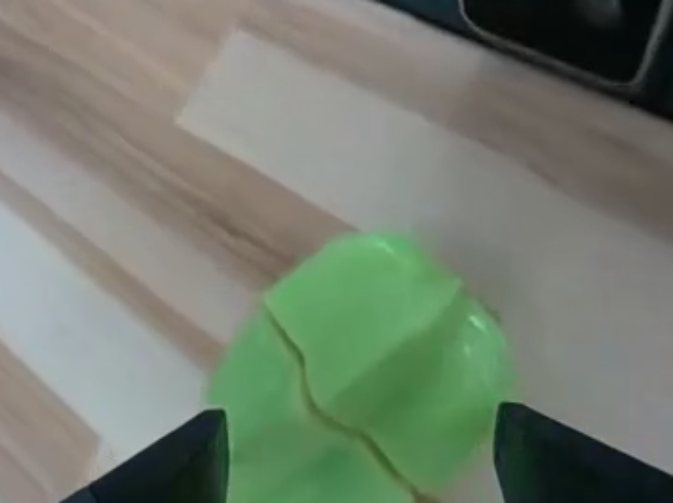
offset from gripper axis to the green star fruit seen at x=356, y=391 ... 0 mm to the left / 8 mm up
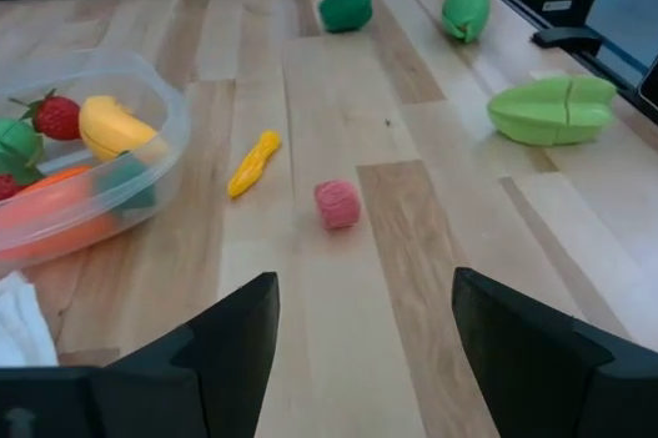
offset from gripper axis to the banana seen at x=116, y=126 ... 146 mm to the left / 22 mm up
